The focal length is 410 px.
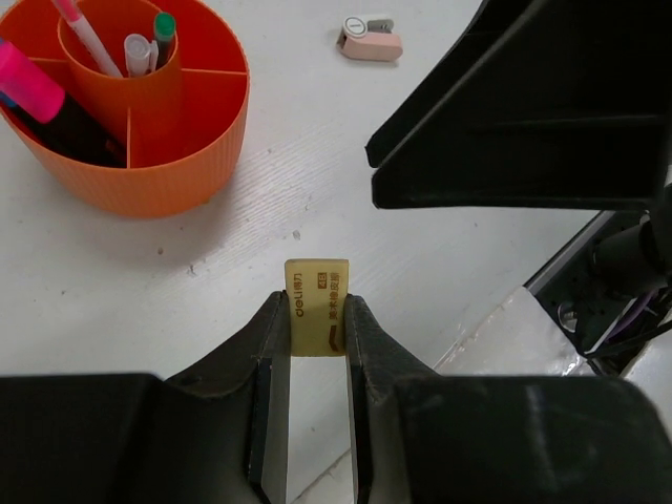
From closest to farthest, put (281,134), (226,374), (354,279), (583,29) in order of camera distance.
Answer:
1. (226,374)
2. (583,29)
3. (354,279)
4. (281,134)

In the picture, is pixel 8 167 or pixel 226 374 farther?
pixel 8 167

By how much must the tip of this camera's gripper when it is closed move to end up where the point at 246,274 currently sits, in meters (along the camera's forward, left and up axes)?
(0.178, 0.068, 0.003)

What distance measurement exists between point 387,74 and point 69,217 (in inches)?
12.94

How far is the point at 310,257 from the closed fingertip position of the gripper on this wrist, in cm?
19.8

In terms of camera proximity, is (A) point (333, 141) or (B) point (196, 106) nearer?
(B) point (196, 106)

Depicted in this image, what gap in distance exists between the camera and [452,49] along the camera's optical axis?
0.558 feet

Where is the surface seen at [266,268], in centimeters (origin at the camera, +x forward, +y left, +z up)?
(33.3, 5.9, -0.8)

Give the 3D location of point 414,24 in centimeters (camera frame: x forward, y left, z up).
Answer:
(46.8, -8.6, 26.8)

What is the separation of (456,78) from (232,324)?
23.0 centimetres

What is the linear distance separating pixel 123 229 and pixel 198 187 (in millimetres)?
79

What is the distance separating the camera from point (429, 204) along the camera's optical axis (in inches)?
5.12

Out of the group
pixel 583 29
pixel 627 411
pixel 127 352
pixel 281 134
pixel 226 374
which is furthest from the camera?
pixel 281 134

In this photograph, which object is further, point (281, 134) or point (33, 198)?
point (281, 134)

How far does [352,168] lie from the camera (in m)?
0.39

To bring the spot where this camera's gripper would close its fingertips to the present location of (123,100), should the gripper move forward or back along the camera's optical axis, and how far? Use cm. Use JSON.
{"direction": "forward", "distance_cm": 8.6}

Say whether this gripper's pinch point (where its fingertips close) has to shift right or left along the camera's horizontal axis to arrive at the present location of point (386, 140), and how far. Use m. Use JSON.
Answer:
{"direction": "right", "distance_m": 0.027}

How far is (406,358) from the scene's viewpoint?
8.7 centimetres

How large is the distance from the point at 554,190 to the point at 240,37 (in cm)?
37.4

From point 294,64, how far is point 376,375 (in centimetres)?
39.5

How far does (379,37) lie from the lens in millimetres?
412

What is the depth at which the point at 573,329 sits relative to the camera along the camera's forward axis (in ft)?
1.29

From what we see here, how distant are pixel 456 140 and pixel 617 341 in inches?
15.32

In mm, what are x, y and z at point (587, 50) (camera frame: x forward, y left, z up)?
(109, -67, 56)

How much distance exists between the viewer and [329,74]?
0.41 meters

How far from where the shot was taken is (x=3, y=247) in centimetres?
28.7

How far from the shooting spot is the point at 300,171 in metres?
0.37
